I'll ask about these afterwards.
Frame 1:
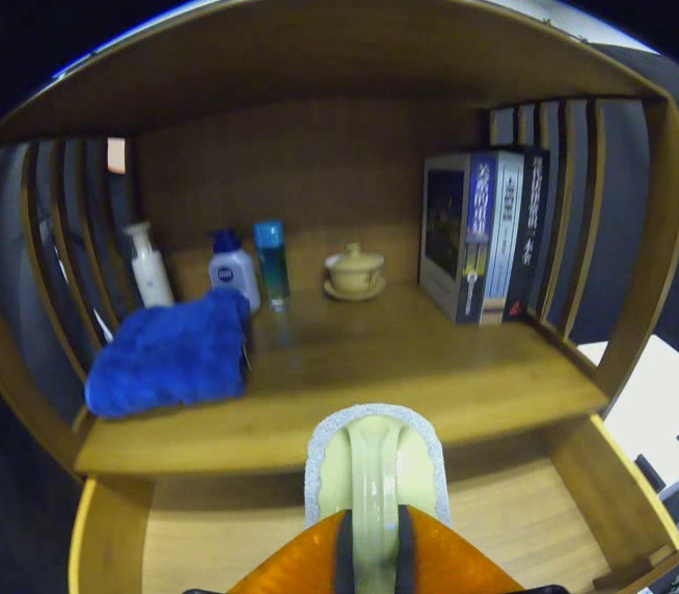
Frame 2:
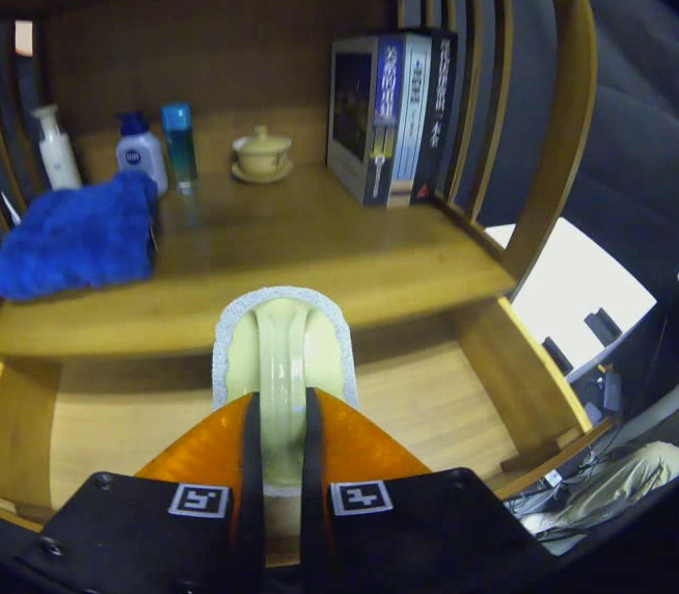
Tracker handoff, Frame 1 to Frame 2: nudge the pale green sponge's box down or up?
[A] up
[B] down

A

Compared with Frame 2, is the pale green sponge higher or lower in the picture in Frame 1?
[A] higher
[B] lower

B

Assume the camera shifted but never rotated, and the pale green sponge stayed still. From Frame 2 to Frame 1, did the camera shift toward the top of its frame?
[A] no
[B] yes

B

